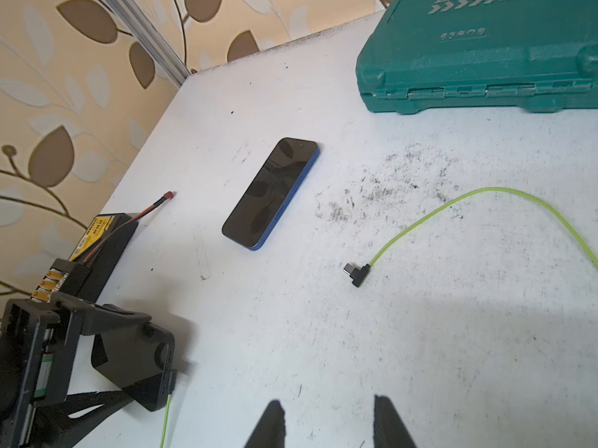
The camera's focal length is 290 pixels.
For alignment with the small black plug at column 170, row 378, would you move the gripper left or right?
left

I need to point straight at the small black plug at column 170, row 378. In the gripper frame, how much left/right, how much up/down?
15.3 cm to the left, 14.9 cm down

